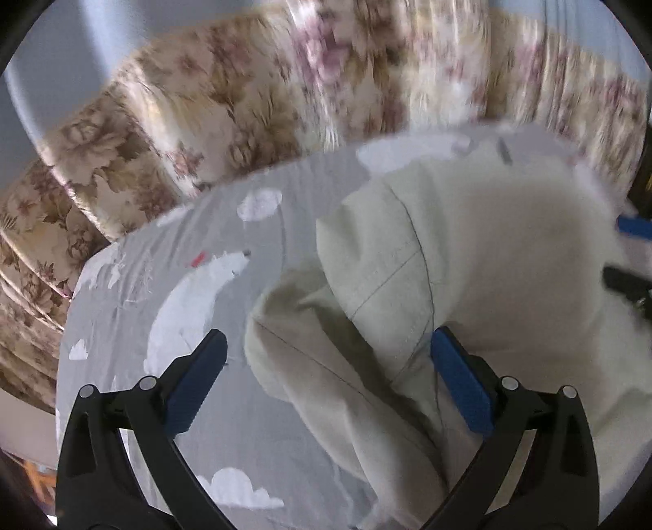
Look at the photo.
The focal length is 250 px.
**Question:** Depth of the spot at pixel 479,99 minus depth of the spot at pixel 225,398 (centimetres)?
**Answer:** Roughly 15.2 cm

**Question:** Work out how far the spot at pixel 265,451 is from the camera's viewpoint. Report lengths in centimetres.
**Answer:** Roughly 13.7 cm

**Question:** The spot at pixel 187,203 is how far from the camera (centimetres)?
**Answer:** Roughly 34.3 cm

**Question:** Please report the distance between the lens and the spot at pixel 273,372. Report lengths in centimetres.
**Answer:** Roughly 11.4 cm

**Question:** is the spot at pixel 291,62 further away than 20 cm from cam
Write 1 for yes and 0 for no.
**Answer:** 1

